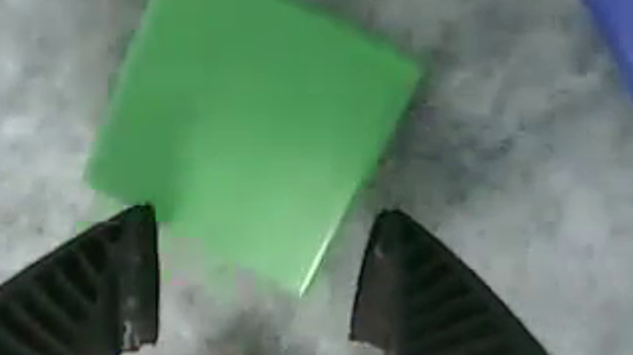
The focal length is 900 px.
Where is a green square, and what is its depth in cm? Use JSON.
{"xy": [254, 112], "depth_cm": 12.2}
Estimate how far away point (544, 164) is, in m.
0.124
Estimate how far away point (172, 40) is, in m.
0.123
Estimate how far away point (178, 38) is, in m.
0.123
